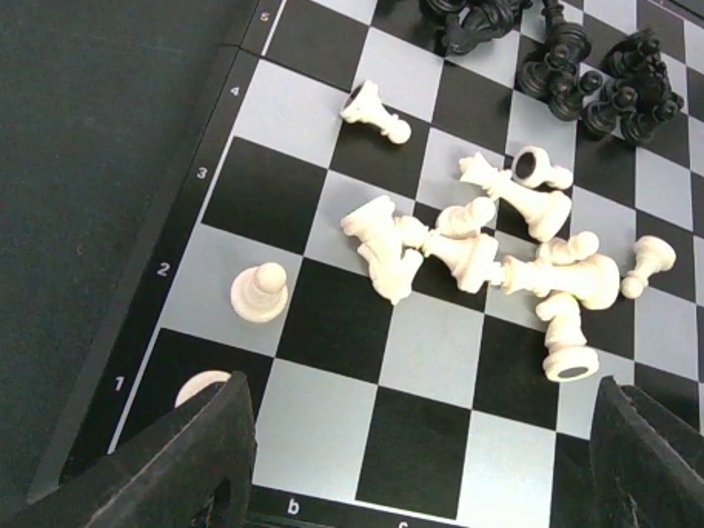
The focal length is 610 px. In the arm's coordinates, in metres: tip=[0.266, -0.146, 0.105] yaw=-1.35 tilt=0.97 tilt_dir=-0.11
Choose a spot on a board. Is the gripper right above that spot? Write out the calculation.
Board: at (416, 436)
Spot straight below the gripper: (296, 449)
Error right in the picture ≈ 0.036 m
Error up in the picture ≈ 0.004 m
Picture right, in the arm's axes = (cos(yaw), sin(yaw)) = (cos(-1.35), sin(-1.35)) = (0.219, -0.976)
Picture up, in the arm's axes = (-sin(yaw), cos(yaw)) = (0.976, 0.219)
Move = error right * picture right + error up * picture up = 0.036 * (0.219, -0.976) + 0.004 * (0.976, 0.219) = (0.012, -0.034) m
New position = tip + move = (0.266, -0.146) + (0.012, -0.034) = (0.278, -0.180) m
Distance to move = sqrt(0.012^2 + (-0.034)^2) = 0.036 m
Lined up (within 0.02 m)? 0.036 >= 0.02, so no
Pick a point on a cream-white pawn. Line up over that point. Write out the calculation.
Cream-white pawn: at (362, 108)
Spot straight below the gripper: (296, 449)
Error right in the picture ≈ 0.009 m
Error up in the picture ≈ 0.105 m
Picture right, in the arm's axes = (cos(yaw), sin(yaw)) = (cos(-1.35), sin(-1.35)) = (0.219, -0.976)
Picture up, in the arm's axes = (-sin(yaw), cos(yaw)) = (0.976, 0.219)
Move = error right * picture right + error up * picture up = 0.009 * (0.219, -0.976) + 0.105 * (0.976, 0.219) = (0.104, 0.014) m
New position = tip + move = (0.266, -0.146) + (0.104, 0.014) = (0.370, -0.132) m
Distance to move = sqrt(0.104^2 + 0.014^2) = 0.105 m
Lined up before the move (within 0.02 m)? 0.105 >= 0.02, so no
